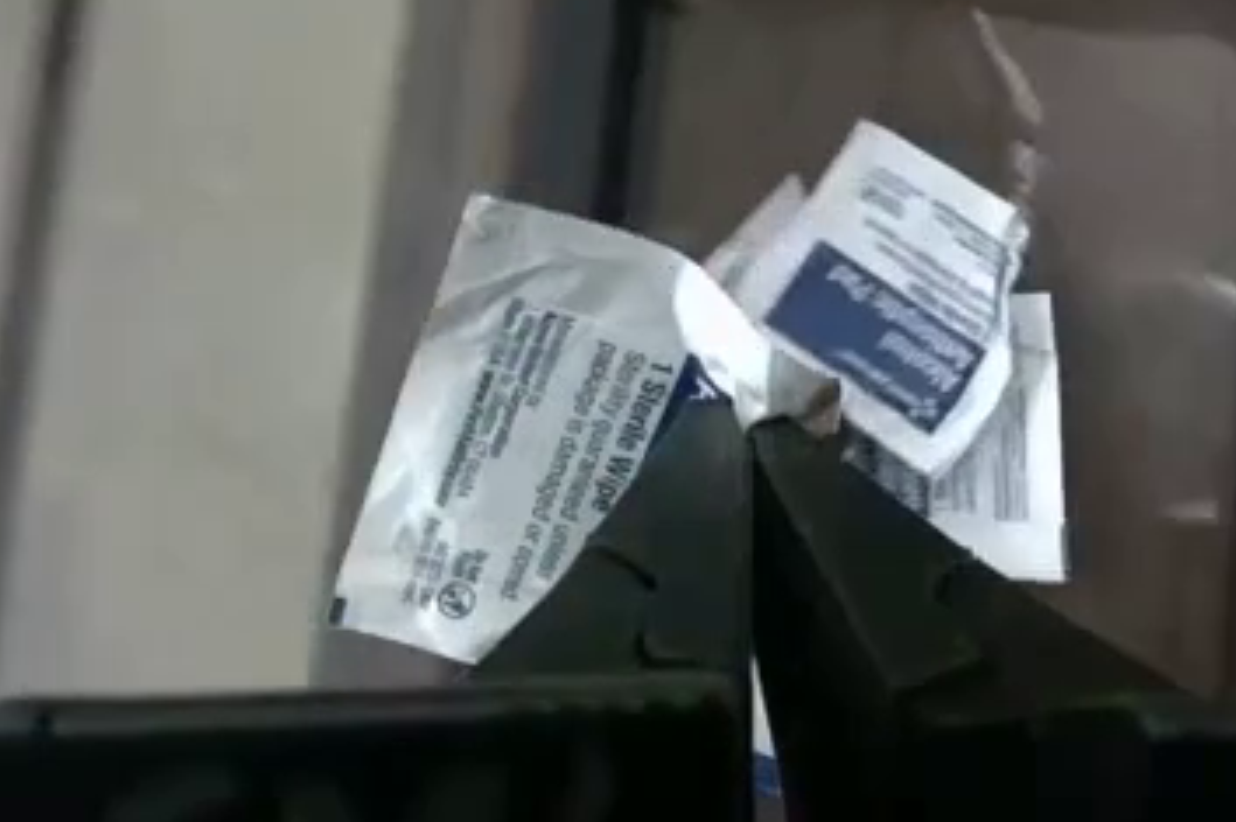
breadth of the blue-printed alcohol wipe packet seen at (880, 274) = 48 millimetres
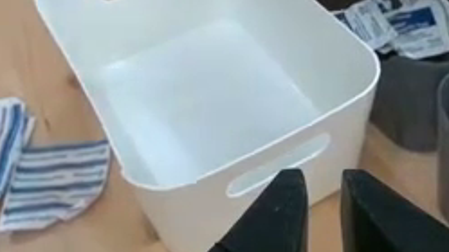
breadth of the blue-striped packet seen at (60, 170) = 58 millimetres
